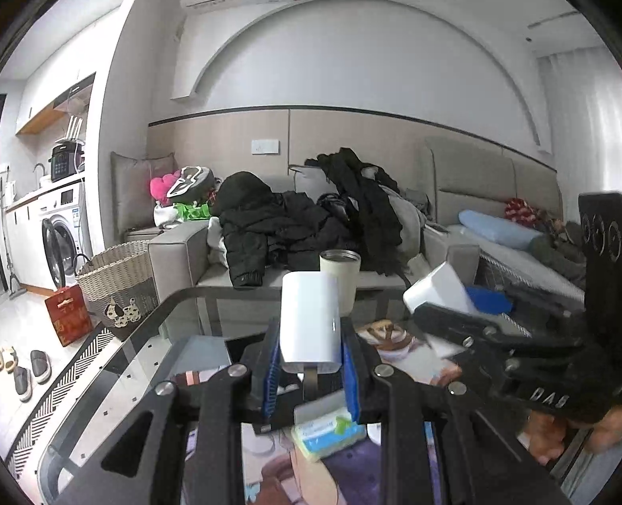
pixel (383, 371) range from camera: 0.076 meters.
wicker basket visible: Y.
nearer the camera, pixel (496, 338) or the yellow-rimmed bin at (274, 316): No yellow-rimmed bin visible.
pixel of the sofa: (178, 250)
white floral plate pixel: No white floral plate in view.
